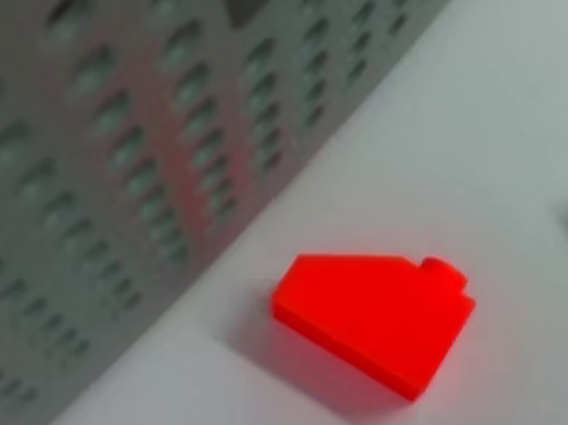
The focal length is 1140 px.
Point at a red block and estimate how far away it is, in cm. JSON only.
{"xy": [385, 313], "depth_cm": 19.9}
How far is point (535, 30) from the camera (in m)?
0.228
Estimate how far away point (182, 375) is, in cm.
21.0
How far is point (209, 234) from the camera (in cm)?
18.2
